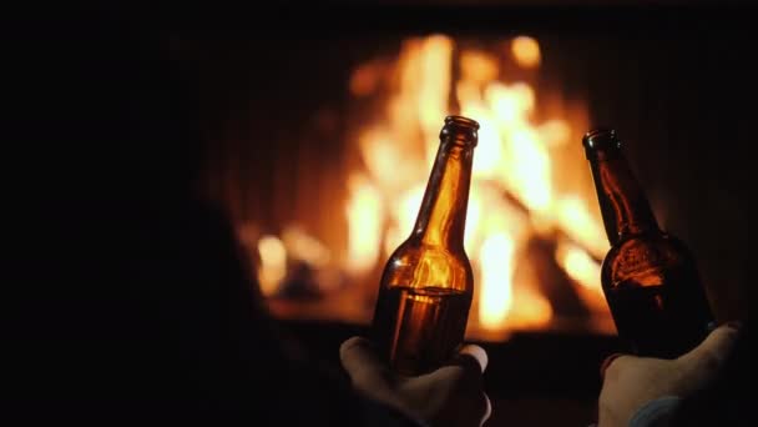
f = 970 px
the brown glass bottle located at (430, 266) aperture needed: 55 millimetres
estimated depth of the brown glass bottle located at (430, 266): 676 millimetres
